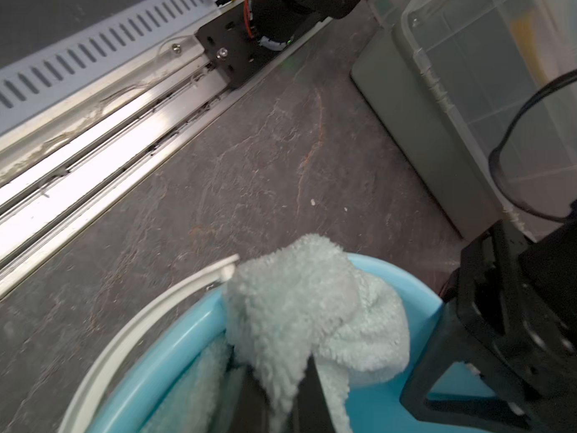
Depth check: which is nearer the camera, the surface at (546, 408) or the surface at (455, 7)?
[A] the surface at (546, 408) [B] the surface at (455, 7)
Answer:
[A]
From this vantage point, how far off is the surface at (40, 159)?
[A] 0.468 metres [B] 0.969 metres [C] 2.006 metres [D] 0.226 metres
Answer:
[D]
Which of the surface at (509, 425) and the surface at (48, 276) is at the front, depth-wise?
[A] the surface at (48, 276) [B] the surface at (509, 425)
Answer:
[B]
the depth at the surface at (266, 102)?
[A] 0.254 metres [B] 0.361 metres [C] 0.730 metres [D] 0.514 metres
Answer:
[B]
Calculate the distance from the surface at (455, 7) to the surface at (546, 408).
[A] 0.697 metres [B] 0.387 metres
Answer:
[B]
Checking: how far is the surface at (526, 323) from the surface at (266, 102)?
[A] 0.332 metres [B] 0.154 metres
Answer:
[A]
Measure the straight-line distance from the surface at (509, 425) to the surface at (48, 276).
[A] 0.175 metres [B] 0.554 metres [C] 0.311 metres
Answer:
[C]
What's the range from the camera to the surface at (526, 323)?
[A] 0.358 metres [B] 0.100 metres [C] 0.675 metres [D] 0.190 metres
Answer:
[B]
